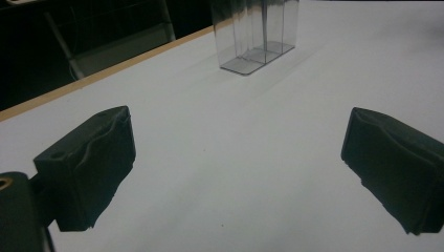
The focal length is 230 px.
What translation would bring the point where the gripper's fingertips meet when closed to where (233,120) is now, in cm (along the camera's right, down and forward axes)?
(0.2, -0.8, 13.4)

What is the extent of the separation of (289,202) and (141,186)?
118 mm

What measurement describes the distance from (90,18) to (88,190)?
179.2 centimetres

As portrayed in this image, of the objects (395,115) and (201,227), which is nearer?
(201,227)

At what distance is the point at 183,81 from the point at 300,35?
0.802 ft

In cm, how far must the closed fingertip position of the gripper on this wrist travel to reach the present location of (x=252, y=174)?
8.4

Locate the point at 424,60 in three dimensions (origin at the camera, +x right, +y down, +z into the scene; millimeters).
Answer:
(264, -86, 295)

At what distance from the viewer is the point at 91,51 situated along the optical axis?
1534mm

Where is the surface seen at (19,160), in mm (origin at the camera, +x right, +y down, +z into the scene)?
(-212, 37, 236)

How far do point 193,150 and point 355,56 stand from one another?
280 millimetres

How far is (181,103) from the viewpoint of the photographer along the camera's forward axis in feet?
0.943

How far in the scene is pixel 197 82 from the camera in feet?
1.074

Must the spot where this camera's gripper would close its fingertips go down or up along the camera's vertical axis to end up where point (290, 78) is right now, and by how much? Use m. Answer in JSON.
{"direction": "up", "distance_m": 0.066}

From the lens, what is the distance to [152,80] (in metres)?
0.354

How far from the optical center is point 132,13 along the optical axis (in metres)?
1.665

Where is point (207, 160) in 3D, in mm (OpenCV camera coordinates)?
(-14, 30, 204)

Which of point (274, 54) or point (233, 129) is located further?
point (274, 54)

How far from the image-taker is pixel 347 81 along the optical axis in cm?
27.8

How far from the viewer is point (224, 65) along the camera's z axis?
0.341 meters

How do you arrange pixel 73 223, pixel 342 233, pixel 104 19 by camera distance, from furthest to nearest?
pixel 104 19, pixel 342 233, pixel 73 223

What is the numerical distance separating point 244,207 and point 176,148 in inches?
3.61

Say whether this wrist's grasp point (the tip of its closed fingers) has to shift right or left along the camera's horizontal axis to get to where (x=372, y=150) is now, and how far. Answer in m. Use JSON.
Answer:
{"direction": "right", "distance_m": 0.043}

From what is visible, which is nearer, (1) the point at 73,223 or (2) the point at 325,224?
(1) the point at 73,223

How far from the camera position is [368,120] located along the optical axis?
80mm

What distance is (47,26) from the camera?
4.207 feet

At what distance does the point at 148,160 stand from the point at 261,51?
215 millimetres

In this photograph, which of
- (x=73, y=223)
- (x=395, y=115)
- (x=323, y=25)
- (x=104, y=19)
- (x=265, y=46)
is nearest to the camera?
(x=73, y=223)
